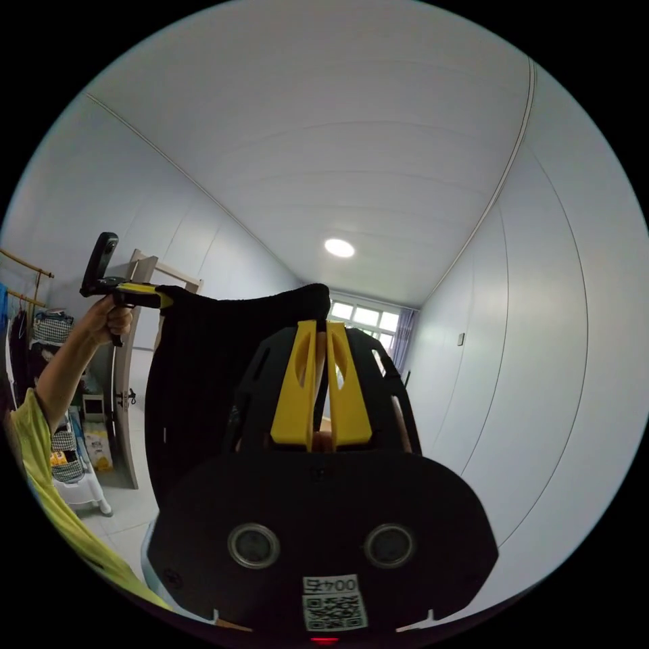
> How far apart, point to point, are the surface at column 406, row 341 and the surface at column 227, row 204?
3758 millimeters.
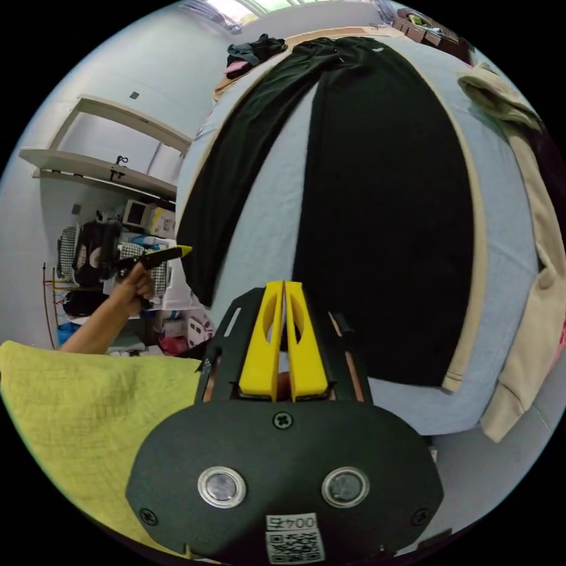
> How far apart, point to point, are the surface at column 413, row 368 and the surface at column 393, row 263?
110 millimeters.
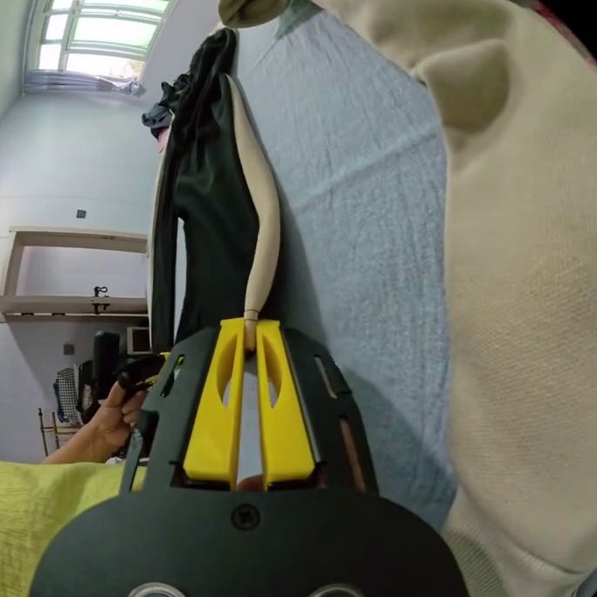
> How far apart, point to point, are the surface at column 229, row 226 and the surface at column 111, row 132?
3518 millimeters.
